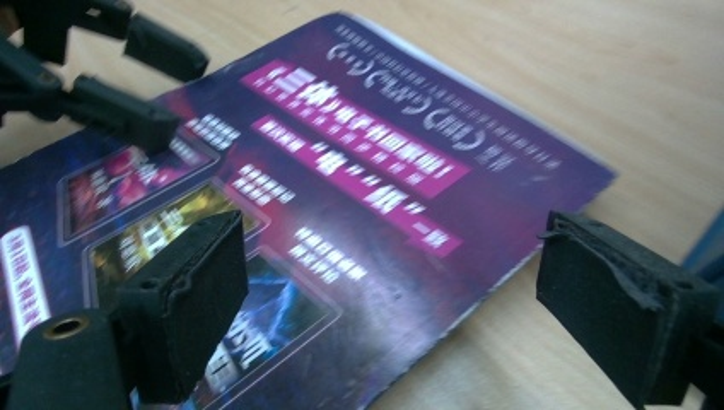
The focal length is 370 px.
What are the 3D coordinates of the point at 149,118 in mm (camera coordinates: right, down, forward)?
(-93, -39, 163)

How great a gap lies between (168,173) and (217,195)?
0.031 m

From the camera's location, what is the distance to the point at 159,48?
0.661 feet

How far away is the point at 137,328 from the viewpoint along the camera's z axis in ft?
0.207

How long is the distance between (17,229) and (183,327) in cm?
14.7

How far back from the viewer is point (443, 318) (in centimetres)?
13.1

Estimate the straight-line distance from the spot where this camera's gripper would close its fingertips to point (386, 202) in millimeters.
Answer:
49

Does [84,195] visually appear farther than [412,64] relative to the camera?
No

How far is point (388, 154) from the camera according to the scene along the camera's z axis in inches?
6.93

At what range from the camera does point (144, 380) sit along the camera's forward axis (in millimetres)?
65

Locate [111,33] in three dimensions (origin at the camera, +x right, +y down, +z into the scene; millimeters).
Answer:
(-136, -95, 202)

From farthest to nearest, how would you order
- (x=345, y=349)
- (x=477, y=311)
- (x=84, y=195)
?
(x=84, y=195) → (x=477, y=311) → (x=345, y=349)

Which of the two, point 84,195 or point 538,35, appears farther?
point 538,35

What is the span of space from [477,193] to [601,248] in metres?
0.087

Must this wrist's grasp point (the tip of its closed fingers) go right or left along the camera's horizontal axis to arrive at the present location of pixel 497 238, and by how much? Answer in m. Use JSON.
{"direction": "right", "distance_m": 0.046}

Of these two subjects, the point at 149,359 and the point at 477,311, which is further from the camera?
the point at 477,311

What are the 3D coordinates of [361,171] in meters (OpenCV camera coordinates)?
(0.001, -0.016, 0.171)

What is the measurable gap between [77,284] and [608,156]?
0.249 metres

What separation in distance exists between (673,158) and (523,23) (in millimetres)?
149

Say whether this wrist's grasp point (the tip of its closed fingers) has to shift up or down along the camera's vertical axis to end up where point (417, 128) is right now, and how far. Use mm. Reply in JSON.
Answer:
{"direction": "up", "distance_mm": 47}

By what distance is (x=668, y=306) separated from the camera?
0.197ft

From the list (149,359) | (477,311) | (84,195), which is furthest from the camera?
(84,195)

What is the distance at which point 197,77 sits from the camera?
21.5 cm

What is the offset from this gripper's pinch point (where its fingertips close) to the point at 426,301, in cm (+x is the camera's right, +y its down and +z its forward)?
(1.5, 2.7, 2.2)

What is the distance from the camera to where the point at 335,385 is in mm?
120

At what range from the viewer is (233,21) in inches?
12.49

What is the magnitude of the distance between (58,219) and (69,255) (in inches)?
0.87
